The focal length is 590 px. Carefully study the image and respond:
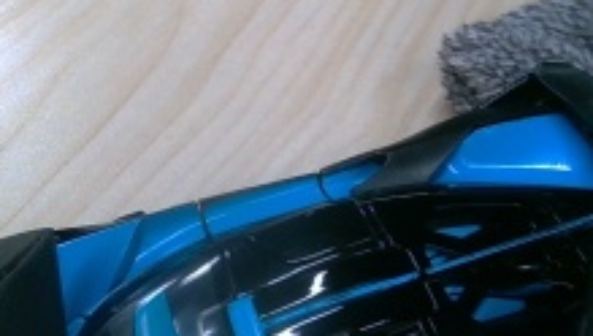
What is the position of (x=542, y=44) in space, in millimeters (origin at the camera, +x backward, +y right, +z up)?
(-141, 56, 28)

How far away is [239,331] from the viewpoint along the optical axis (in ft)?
0.287

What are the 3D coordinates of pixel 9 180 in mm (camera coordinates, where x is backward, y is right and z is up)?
(-139, -70, -3)

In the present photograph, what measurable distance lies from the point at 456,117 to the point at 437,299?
45mm

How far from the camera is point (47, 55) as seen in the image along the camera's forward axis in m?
0.164

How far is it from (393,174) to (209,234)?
0.037 m

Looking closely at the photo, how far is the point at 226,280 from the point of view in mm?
96

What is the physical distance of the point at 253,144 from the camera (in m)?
0.151

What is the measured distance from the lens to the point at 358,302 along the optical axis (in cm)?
9.1

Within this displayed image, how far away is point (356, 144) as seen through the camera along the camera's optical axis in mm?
153

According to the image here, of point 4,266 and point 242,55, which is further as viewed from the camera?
point 242,55

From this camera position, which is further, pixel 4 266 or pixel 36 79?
pixel 36 79

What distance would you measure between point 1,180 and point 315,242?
0.282ft

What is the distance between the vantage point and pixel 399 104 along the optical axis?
0.162 m

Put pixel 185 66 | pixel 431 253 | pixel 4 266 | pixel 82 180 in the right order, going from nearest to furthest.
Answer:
1. pixel 4 266
2. pixel 431 253
3. pixel 82 180
4. pixel 185 66

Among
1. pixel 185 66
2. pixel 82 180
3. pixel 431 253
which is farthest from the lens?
pixel 185 66

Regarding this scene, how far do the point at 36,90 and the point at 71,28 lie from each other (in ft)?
0.081

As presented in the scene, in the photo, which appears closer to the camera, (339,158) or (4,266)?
(4,266)

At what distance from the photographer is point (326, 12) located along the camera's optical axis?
0.596 feet

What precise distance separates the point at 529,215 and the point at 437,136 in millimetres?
24

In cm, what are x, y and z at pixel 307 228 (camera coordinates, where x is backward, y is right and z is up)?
(-10.1, 0.2, -1.1)

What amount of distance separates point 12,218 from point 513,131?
0.367 feet

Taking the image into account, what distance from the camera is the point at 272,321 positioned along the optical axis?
8.8 centimetres
